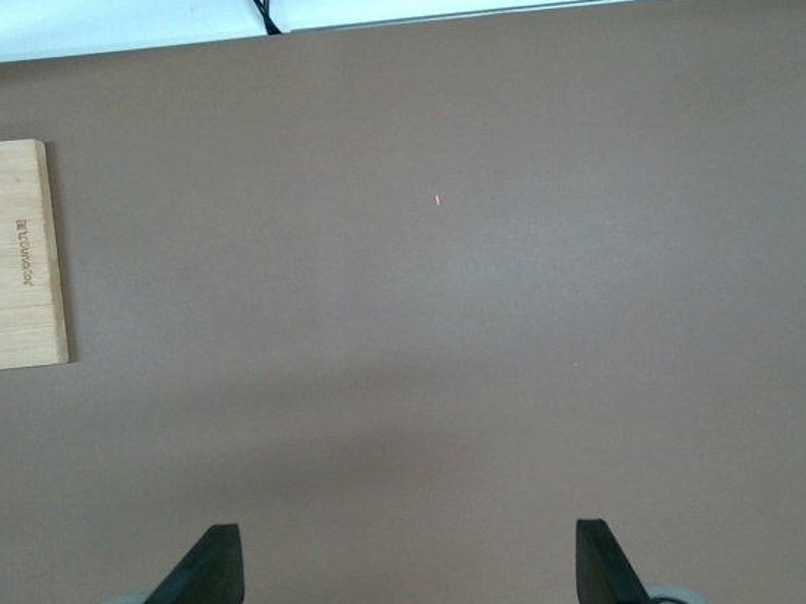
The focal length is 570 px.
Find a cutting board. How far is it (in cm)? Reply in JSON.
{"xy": [19, 299], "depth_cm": 59.1}
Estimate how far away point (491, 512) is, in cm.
61.8
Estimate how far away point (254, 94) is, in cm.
60.6
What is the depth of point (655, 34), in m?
0.608
